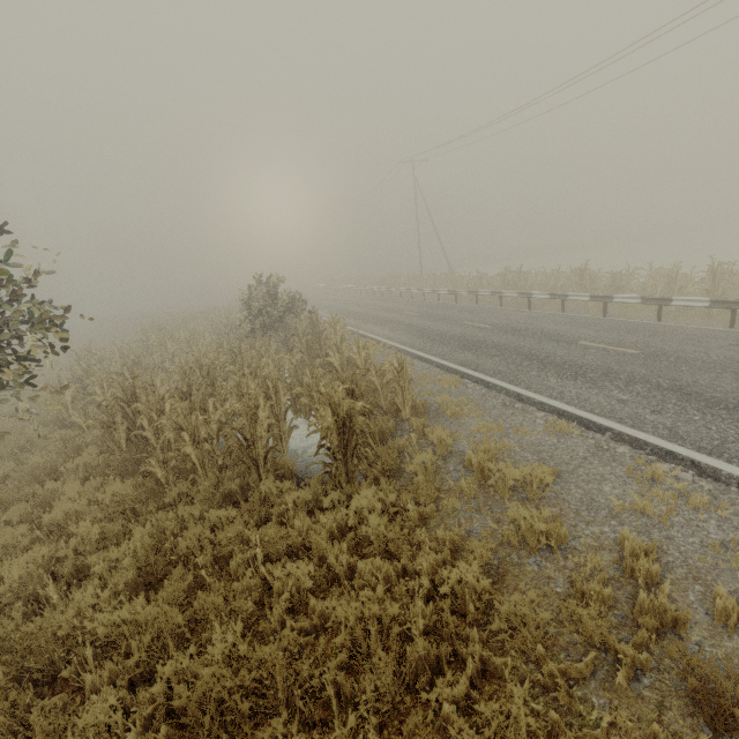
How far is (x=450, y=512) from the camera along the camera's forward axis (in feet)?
17.3

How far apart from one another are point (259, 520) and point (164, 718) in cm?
259

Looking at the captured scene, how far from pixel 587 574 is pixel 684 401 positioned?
4.79m

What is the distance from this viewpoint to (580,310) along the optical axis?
16688 millimetres

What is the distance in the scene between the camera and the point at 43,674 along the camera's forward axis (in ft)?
12.7

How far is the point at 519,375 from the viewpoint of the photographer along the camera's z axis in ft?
30.8

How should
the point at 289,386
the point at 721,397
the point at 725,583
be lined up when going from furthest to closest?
the point at 289,386 > the point at 721,397 > the point at 725,583

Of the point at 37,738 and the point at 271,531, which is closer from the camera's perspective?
the point at 37,738

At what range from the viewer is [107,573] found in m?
4.99

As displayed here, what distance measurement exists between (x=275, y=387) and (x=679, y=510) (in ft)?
22.3

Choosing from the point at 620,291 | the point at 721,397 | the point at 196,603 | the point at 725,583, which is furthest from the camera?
the point at 620,291

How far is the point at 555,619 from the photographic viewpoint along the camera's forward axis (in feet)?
11.9

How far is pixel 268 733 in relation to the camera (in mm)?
2914

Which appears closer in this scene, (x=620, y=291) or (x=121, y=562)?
(x=121, y=562)

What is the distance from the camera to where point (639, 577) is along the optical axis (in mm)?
3814

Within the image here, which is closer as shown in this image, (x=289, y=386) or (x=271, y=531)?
(x=271, y=531)

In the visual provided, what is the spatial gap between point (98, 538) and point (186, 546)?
5.15ft

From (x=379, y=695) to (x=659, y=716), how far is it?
84.2 inches

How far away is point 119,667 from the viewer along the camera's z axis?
3.58 metres

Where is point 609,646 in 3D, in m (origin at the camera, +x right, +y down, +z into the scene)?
(2.07, 2.39, 3.19)

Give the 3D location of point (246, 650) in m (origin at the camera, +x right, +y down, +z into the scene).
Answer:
(-1.13, 2.58, 3.39)
